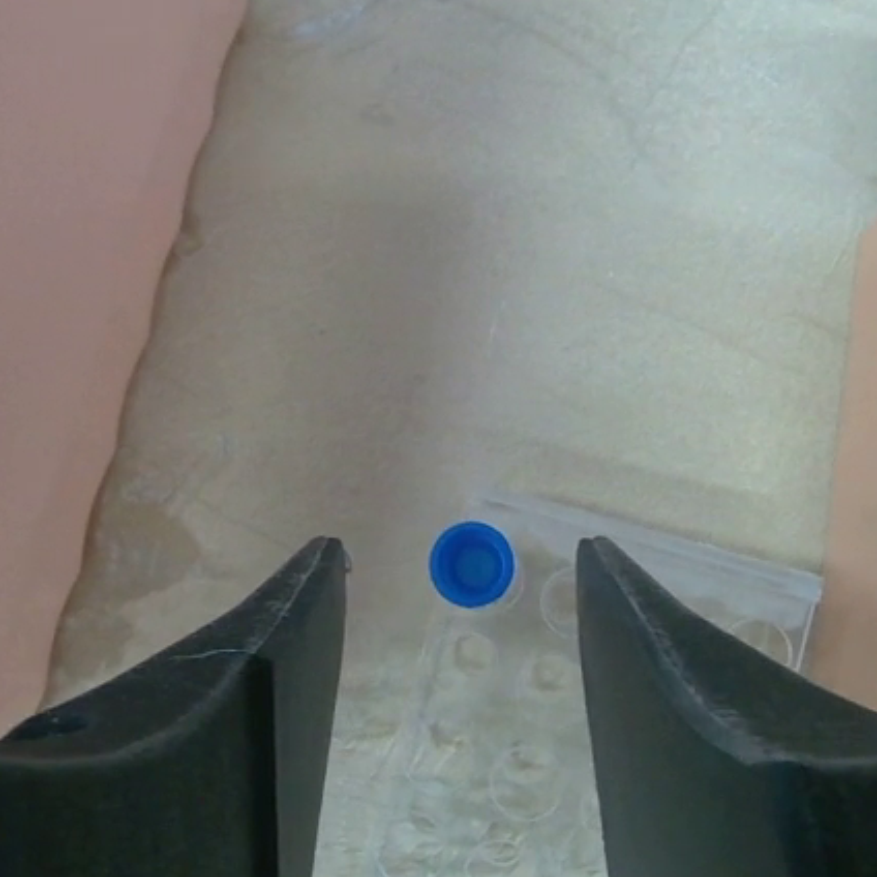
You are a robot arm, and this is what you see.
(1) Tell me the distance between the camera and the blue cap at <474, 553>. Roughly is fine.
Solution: roughly 5 inches
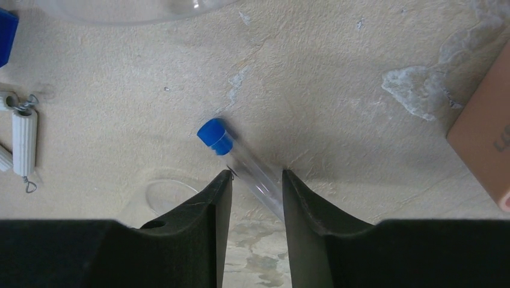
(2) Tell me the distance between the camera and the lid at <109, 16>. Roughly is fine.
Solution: roughly 4 inches
